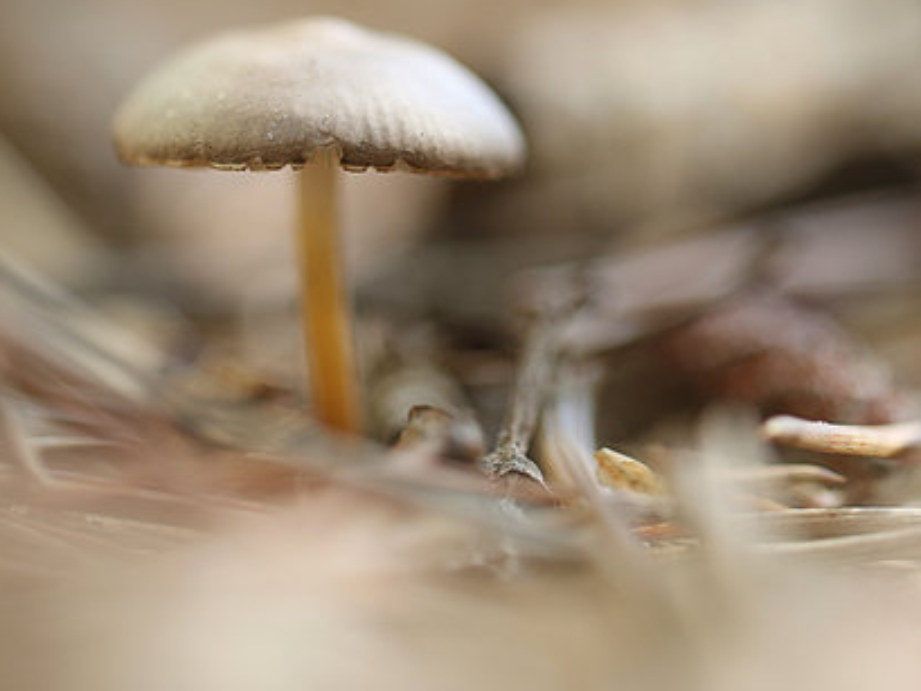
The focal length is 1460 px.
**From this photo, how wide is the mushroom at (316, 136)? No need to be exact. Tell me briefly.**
About 2 centimetres across.

